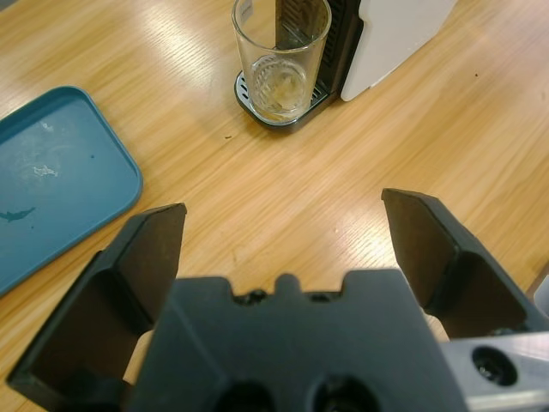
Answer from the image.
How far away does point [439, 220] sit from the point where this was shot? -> roughly 8.2 cm
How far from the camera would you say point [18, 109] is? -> roughly 26.3 cm
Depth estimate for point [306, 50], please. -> roughly 18.3 cm
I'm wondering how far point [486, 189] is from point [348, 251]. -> roughly 17.2 cm
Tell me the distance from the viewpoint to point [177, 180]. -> roughly 26.6 cm
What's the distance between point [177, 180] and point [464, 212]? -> roughly 30.4 cm
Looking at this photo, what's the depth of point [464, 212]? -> roughly 26.9 cm
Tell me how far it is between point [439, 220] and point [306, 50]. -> roughly 16.3 cm
